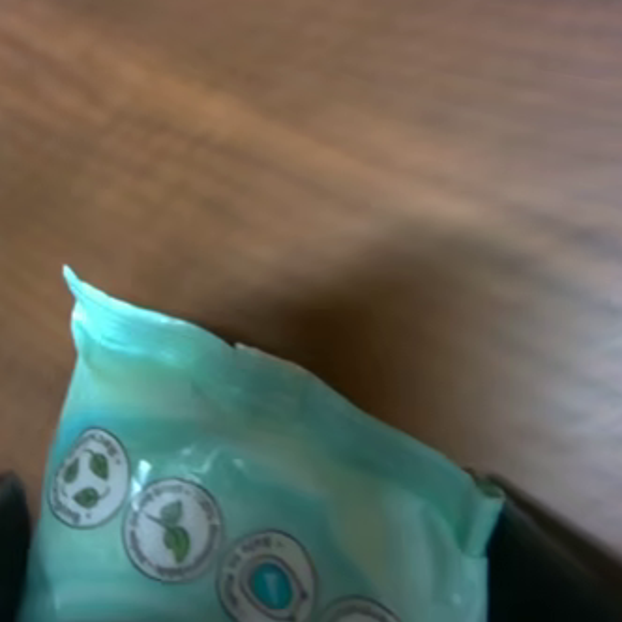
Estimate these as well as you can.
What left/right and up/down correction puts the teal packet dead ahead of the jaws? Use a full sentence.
Lining the jaws up with the teal packet requires a translation of 0.0cm right and 1.4cm up.

